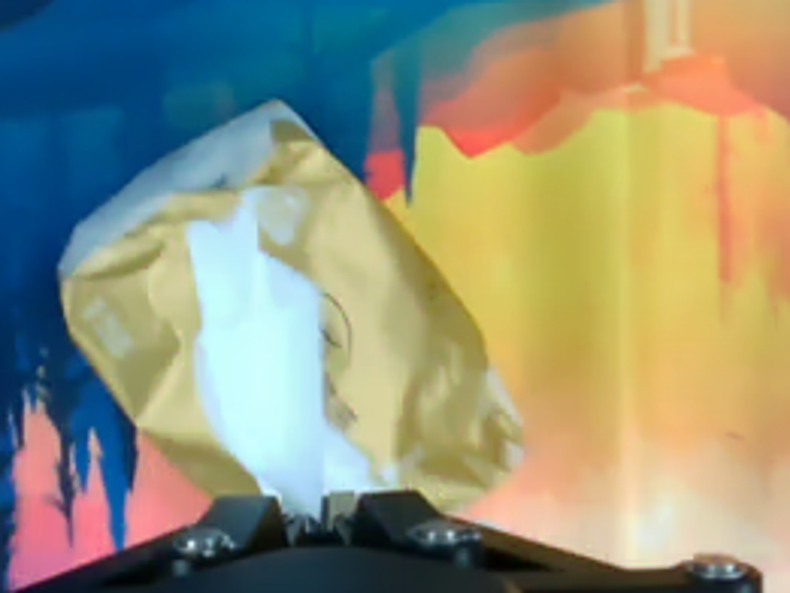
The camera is forty-four centimetres above the table.
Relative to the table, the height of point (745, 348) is zero centimetres.
